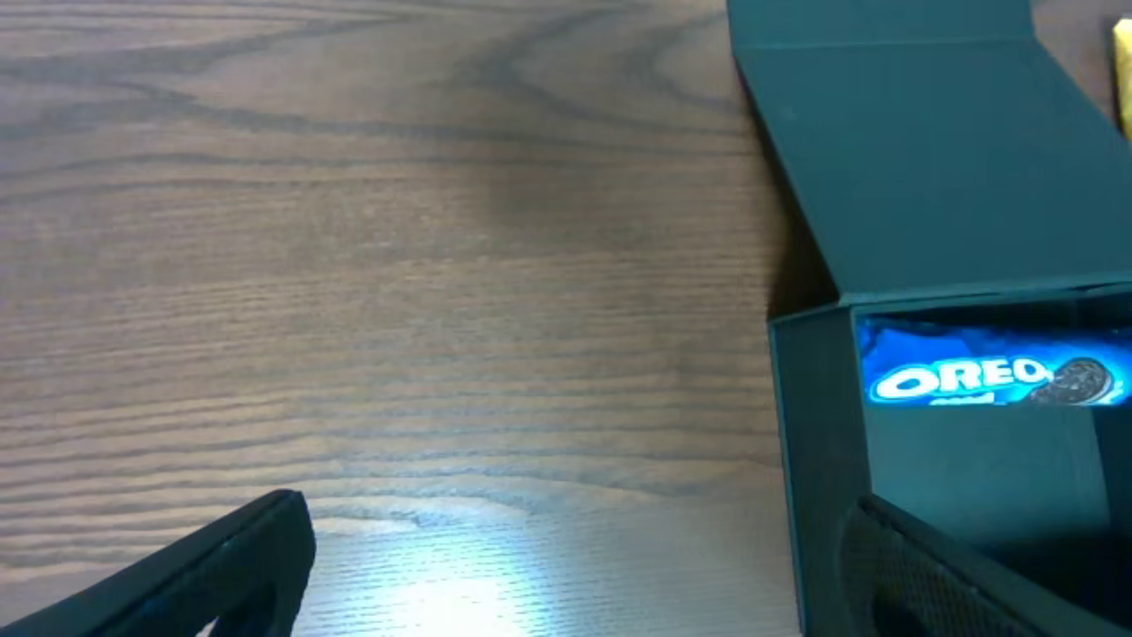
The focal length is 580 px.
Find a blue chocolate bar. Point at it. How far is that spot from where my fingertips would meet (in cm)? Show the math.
Where the fingertips would meet: at (564, 522), depth ≈ 9.5 cm
Blue chocolate bar: at (933, 363), depth ≈ 29.2 cm
Ahead = object depth - fingertip depth = 29.2 - 9.5 = 19.7 cm
Right of the fingertips ≈ 18.7 cm
Down from the fingertips ≈ -1.1 cm
Distance = √(ahead² + right² + down²) = √(19.7² + 18.7² + (-1.1)²) = 27.2 cm
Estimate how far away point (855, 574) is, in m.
0.089
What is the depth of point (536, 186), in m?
0.331
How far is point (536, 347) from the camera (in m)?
0.323
